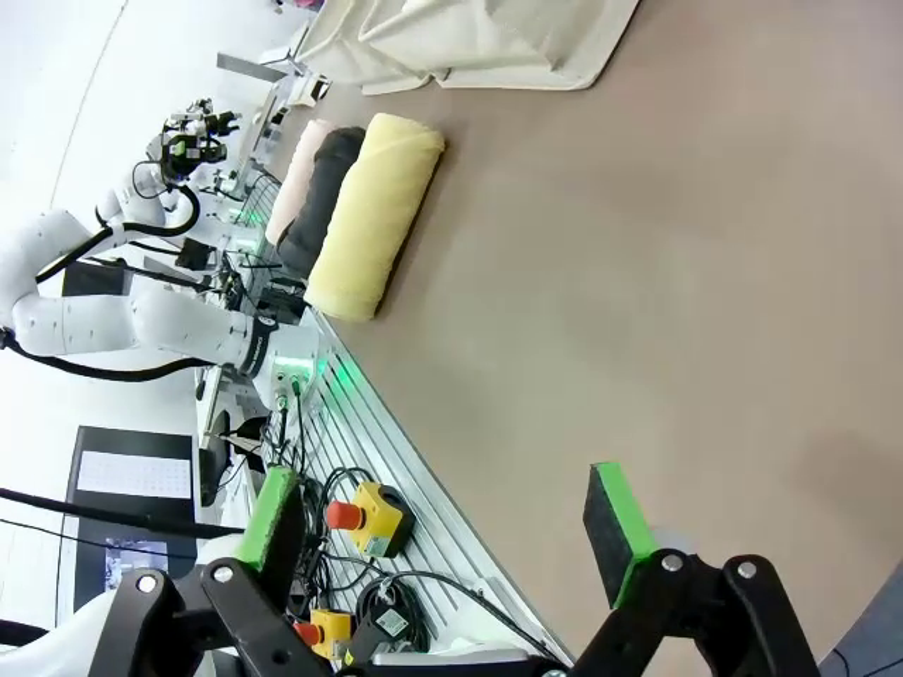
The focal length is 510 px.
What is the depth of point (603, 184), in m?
0.31
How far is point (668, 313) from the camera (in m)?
0.25
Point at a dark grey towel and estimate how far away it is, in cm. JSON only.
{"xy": [299, 247], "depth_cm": 63.5}
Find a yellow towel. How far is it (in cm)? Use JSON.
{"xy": [384, 186], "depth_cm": 46.9}
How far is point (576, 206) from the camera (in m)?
0.33
